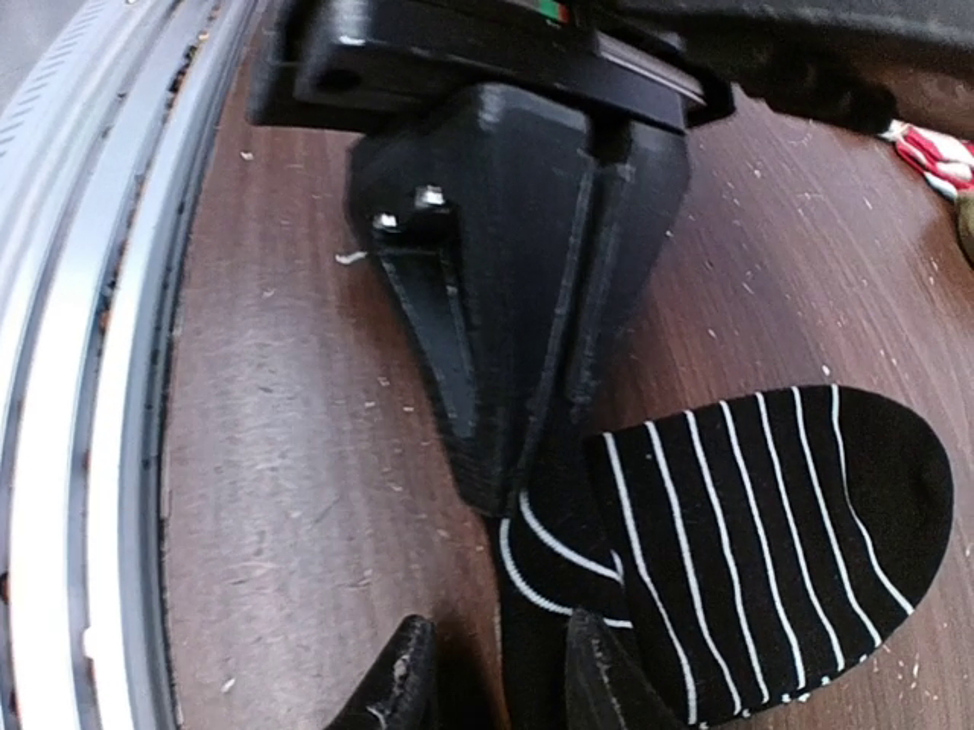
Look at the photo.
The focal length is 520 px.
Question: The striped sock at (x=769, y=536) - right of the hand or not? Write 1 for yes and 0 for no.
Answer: 1

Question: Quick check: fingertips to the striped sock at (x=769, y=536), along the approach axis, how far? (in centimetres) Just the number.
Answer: 2.5

